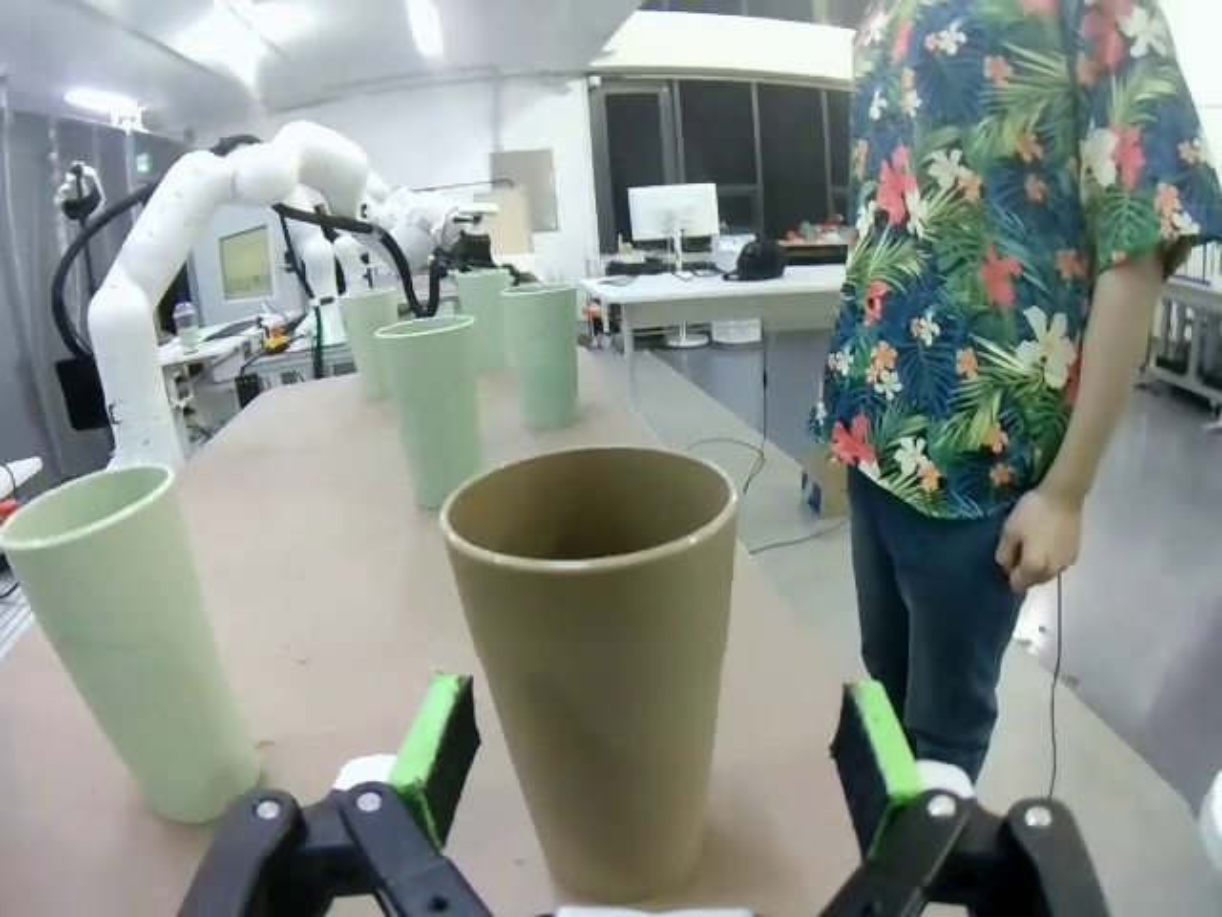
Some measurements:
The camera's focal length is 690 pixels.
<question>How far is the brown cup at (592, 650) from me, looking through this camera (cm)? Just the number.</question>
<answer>17.4</answer>
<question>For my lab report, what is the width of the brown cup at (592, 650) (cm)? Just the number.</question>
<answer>7.2</answer>
